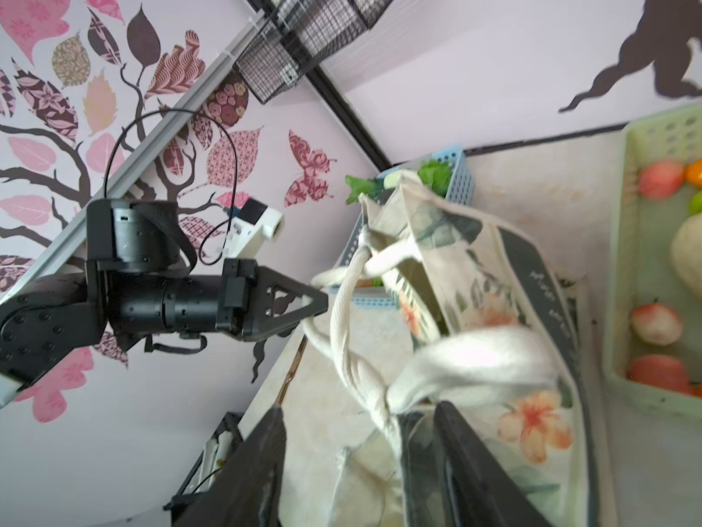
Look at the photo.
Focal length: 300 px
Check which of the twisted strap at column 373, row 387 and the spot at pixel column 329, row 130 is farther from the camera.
That's the spot at pixel column 329, row 130.
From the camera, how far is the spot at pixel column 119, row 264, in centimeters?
26.9 cm or so.
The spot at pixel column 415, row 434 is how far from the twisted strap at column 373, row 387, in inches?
~1.3 in
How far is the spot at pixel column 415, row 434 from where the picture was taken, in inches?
It's about 6.4 in away.
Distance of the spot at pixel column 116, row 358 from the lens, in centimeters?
Looks like 58.6 cm.
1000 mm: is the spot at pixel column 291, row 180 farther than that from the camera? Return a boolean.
False
